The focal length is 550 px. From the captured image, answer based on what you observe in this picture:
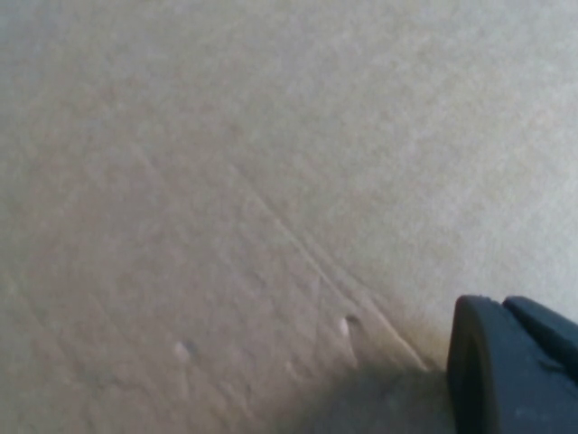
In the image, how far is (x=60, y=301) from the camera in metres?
0.099

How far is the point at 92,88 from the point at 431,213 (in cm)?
7.9

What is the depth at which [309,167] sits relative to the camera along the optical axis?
120mm

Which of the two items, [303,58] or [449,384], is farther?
[303,58]

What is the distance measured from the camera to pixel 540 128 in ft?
0.444

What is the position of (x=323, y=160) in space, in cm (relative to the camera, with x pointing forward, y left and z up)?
(12.1, -0.7, 1.4)

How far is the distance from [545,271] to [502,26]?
0.073 metres

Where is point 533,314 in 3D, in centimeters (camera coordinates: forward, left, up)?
(10.6, -4.6, -1.7)

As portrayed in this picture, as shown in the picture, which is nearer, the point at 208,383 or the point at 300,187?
the point at 208,383

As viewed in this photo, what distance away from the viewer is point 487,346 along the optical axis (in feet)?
0.303

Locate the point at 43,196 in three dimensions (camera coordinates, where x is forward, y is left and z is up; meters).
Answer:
(0.108, 0.048, 0.005)

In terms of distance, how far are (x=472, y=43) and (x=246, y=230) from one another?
0.273 feet

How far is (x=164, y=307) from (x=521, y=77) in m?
0.107

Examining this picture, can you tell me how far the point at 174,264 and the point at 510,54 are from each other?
104 mm

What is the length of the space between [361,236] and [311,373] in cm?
3.1

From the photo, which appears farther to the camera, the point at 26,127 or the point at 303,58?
the point at 303,58

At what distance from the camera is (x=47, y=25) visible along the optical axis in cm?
12.8

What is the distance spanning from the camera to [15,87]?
0.119 meters

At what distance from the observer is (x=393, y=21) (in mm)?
146

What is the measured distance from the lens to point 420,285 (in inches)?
4.37

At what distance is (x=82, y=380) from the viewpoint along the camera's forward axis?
9.3 centimetres
